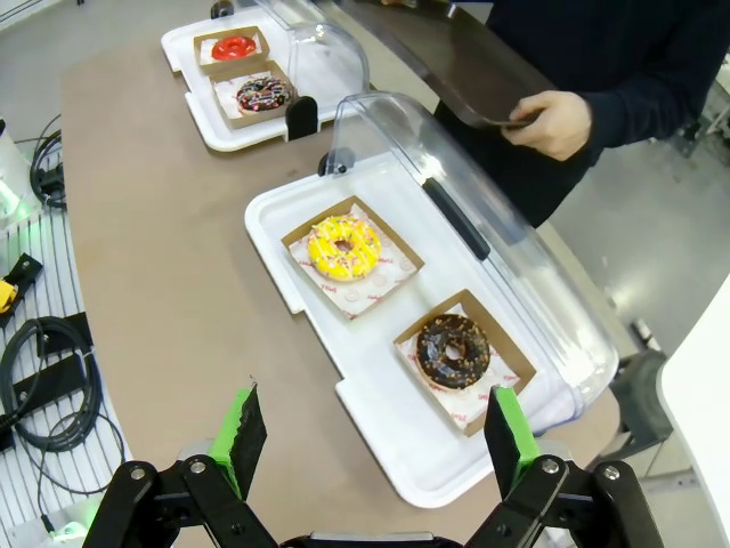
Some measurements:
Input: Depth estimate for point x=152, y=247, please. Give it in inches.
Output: 20.5 inches
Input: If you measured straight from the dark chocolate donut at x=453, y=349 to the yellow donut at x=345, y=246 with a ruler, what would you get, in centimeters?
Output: 19.5 centimeters
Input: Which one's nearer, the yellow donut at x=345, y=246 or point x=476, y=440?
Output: Point x=476, y=440
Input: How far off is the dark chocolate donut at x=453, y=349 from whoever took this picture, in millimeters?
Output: 487 millimeters
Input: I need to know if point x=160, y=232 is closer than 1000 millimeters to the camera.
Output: Yes
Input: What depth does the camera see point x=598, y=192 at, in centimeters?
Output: 210.8 centimeters
